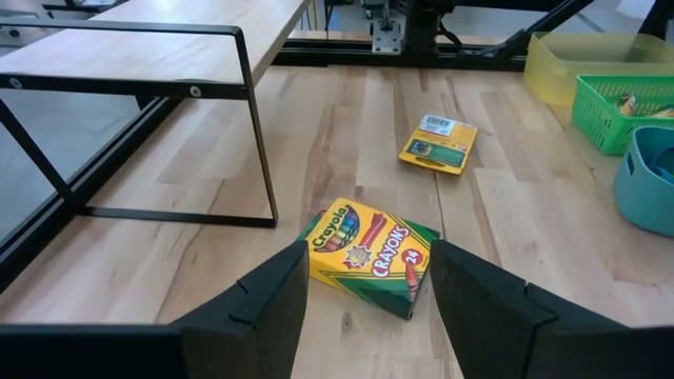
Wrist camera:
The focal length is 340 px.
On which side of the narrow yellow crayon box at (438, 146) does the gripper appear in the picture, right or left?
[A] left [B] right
A
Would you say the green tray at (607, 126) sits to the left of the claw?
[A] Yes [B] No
B
